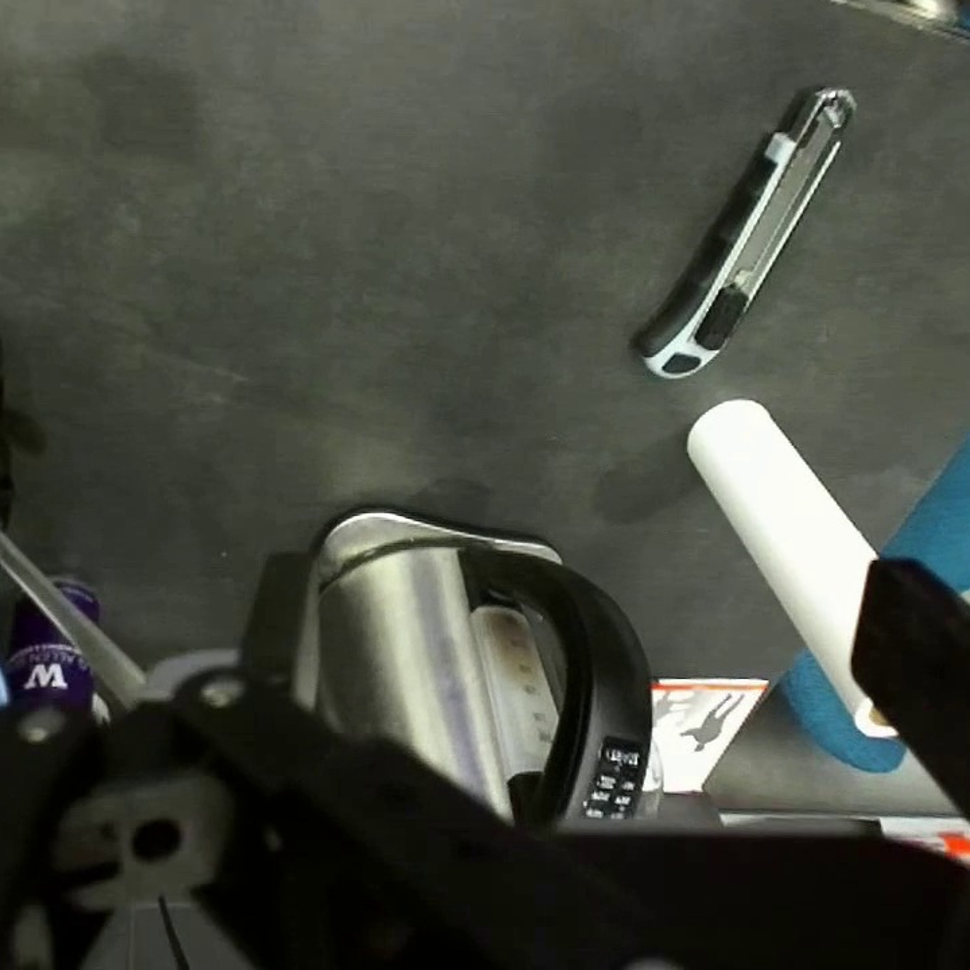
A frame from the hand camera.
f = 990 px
Using the box cutter as the origin, is the purple bottle up or down along the image's vertical axis?
A. up
B. down
B. down
Is the box cutter narrow enough to be grasped by fingers that can open only to 50 mm?
A. No
B. Yes
B. Yes
To get the purple bottle over to the box cutter, would it have to go right or left in the image?
A. left
B. right
B. right
